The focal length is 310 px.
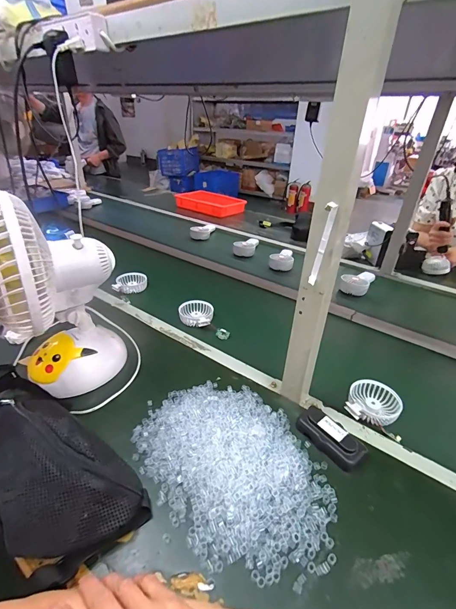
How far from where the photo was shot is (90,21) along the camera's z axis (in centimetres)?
53.8

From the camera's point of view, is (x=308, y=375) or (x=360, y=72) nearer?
(x=360, y=72)

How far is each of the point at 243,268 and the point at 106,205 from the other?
38.91 inches

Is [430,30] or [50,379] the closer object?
[50,379]

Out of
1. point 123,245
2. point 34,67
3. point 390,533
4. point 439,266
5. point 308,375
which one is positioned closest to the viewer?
point 390,533

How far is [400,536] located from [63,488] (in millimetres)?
417

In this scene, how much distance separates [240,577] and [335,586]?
0.346 ft

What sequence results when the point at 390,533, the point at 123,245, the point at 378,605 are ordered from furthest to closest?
the point at 123,245 > the point at 390,533 > the point at 378,605

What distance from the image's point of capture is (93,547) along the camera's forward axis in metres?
0.356

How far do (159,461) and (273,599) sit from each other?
21.0 cm

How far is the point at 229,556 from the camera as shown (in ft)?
1.194

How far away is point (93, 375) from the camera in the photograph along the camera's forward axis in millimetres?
579

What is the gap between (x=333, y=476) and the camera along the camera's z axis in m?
0.448

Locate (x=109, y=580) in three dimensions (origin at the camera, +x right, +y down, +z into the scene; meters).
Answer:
(-0.112, 0.262, 0.296)

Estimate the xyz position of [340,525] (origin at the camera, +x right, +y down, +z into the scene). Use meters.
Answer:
(0.143, 0.280, 0.395)

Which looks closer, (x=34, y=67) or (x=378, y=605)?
(x=378, y=605)

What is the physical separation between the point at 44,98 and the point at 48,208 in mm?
1166

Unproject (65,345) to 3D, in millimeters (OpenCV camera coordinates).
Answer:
(-297, 74, 570)

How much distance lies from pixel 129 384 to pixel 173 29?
58.6 cm

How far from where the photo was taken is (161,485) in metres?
0.431

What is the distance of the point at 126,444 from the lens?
47.9cm

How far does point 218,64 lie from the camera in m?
1.376

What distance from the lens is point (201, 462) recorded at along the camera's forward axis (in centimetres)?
44.4
